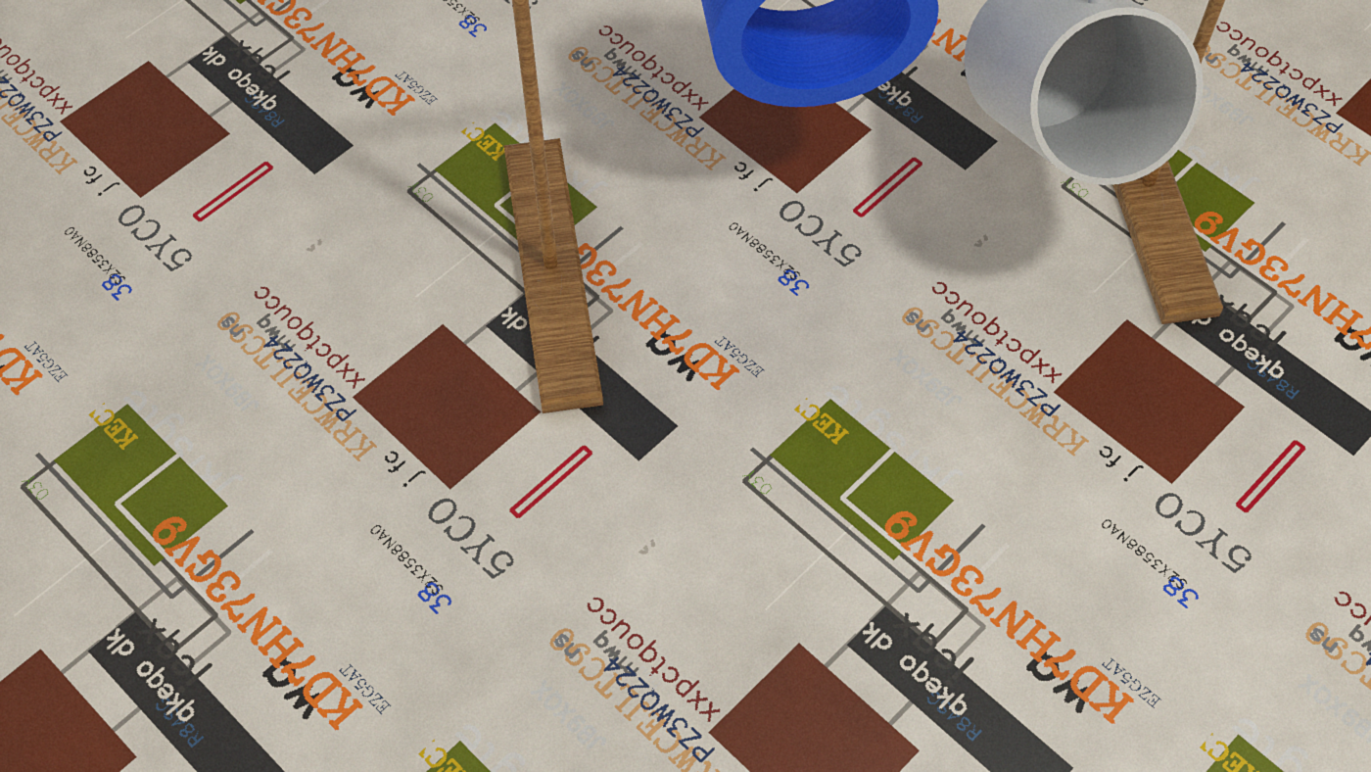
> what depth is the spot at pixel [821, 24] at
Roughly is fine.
83 cm
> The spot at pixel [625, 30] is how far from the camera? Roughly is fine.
99 cm
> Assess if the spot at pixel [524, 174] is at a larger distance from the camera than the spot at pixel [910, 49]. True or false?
true
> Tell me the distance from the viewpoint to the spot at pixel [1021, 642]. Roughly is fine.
81 cm
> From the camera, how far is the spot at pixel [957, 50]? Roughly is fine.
99 cm
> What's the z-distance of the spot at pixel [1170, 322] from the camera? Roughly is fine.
89 cm
